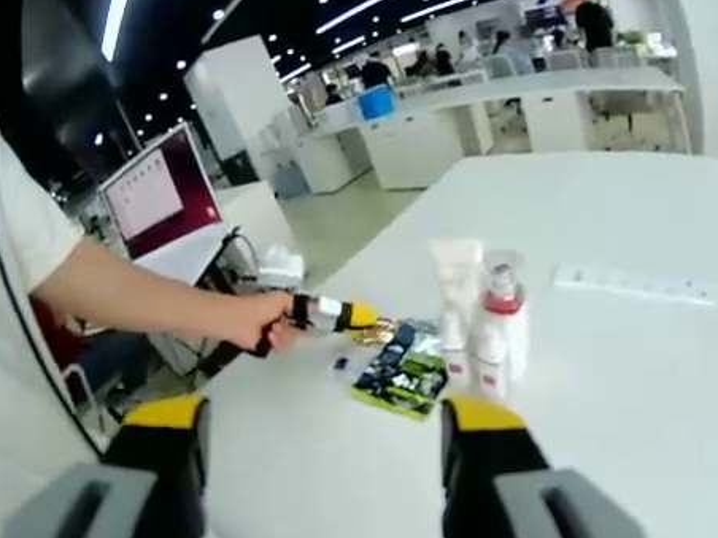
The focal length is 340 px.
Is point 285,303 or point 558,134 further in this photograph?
point 558,134

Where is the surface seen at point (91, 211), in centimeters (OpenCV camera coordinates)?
(-394.0, -81.8, 370.1)

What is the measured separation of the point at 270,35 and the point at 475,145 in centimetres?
402.0

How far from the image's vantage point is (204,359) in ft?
6.443

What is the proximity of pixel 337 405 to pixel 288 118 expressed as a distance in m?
4.302

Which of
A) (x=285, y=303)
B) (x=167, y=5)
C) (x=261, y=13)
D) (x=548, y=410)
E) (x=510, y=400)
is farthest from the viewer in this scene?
(x=261, y=13)

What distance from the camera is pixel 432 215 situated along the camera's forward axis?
0.851m

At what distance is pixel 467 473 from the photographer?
0.230 feet

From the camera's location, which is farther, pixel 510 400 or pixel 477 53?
pixel 477 53

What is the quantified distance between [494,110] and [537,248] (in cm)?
485.1

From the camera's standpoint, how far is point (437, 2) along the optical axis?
172.78 inches

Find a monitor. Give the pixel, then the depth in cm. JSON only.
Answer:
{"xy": [161, 194], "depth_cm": 65.5}

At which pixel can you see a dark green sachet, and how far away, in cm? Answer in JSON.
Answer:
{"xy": [401, 381], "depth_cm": 43.4}

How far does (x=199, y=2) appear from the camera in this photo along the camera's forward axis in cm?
260.5

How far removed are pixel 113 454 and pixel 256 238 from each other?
2.239 meters

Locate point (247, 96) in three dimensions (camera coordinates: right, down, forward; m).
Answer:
(-1.596, -2.554, 4.213)

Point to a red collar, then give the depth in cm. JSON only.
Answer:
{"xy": [505, 297], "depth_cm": 30.7}

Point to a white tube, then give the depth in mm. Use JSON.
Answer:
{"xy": [456, 275], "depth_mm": 329}

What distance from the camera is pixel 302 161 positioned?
166.37 inches

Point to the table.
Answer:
[682,405]

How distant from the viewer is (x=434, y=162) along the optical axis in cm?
300.2

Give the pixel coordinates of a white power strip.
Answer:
(634, 284)

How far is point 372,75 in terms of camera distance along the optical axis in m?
4.538
